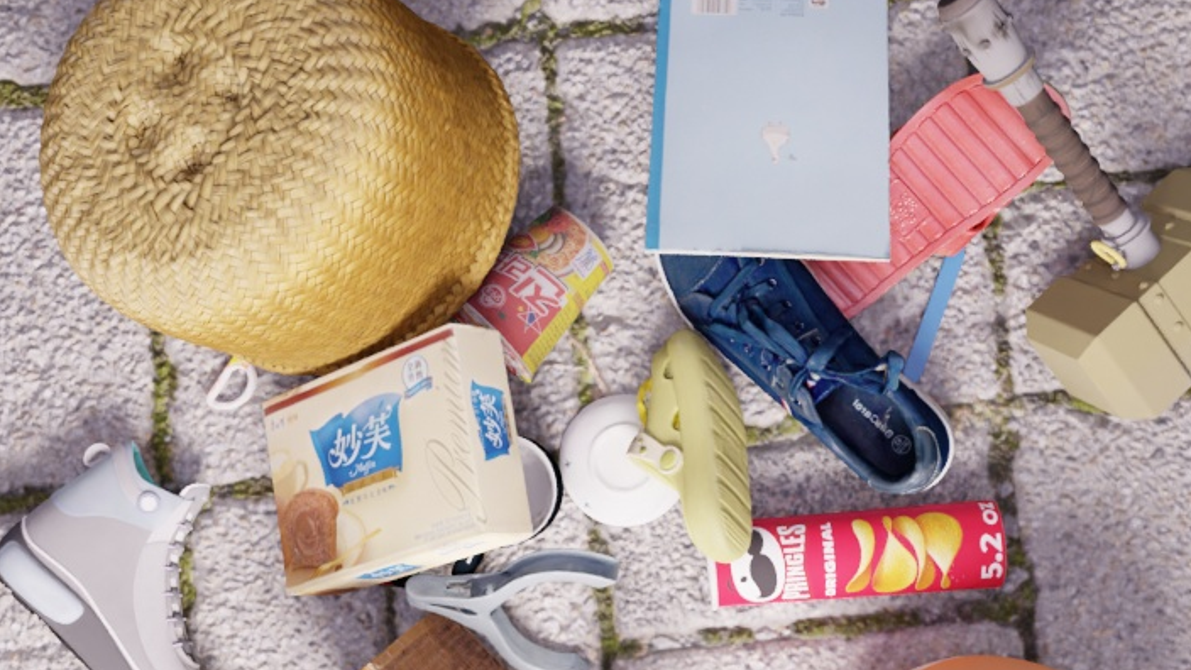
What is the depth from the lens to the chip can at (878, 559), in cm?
118.4
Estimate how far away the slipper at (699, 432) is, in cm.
116.6
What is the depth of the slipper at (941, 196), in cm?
119.3
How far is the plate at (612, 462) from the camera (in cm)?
121.2
